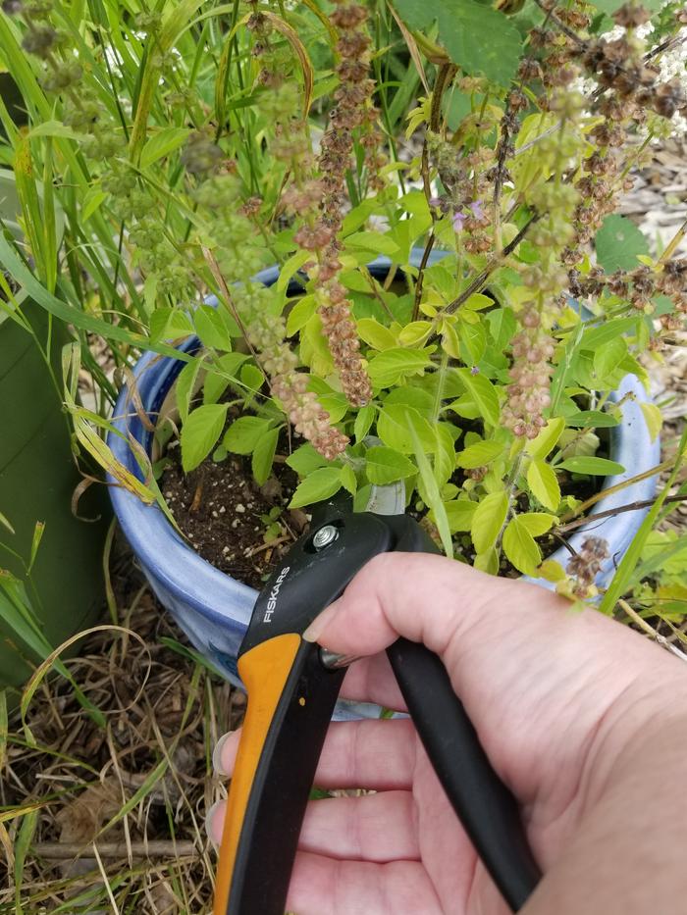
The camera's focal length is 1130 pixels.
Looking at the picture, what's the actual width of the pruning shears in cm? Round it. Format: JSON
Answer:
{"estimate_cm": 8}
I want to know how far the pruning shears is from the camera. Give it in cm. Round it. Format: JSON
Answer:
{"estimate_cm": 41}
